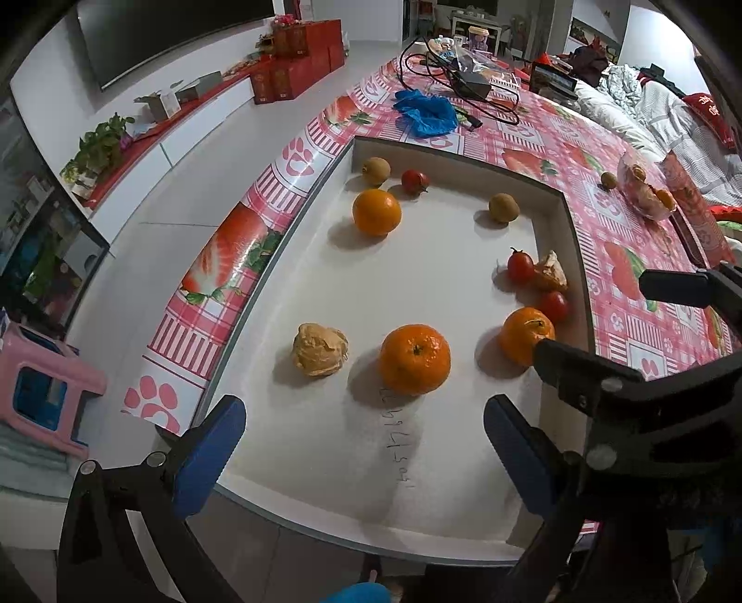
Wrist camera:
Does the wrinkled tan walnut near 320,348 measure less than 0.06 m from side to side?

yep

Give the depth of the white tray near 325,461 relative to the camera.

~0.141 m

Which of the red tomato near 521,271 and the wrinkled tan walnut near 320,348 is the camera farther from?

the red tomato

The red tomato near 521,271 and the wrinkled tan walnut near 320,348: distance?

~0.144 m

